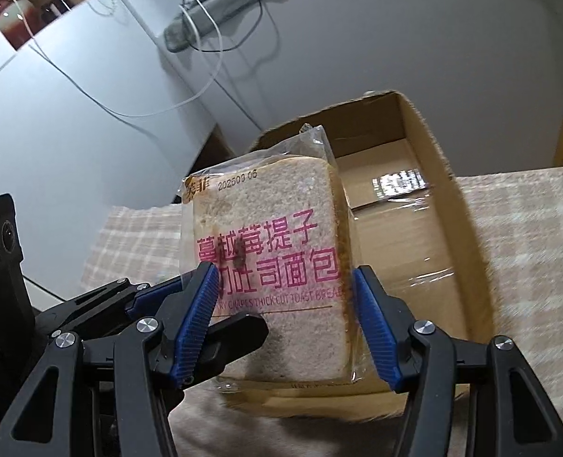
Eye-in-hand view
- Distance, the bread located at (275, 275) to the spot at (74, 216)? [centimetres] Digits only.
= 50.6
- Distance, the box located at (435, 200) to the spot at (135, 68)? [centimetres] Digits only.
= 65.5
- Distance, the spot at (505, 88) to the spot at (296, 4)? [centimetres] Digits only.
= 46.9
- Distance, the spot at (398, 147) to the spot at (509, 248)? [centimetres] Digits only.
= 15.0
